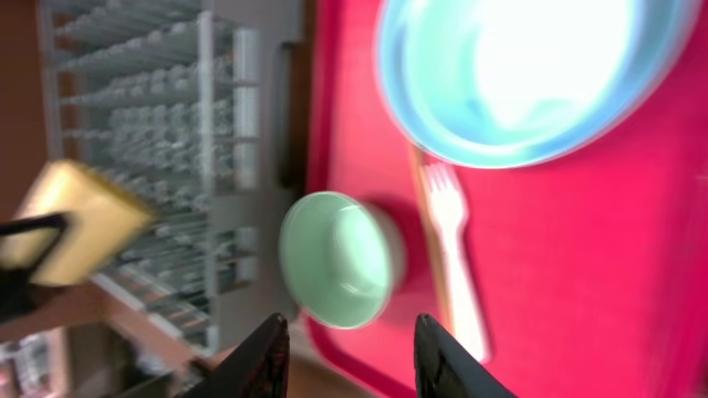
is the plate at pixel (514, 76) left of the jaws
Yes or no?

No

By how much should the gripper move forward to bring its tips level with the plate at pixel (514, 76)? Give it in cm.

18.5 cm

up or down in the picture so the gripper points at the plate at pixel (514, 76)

Up

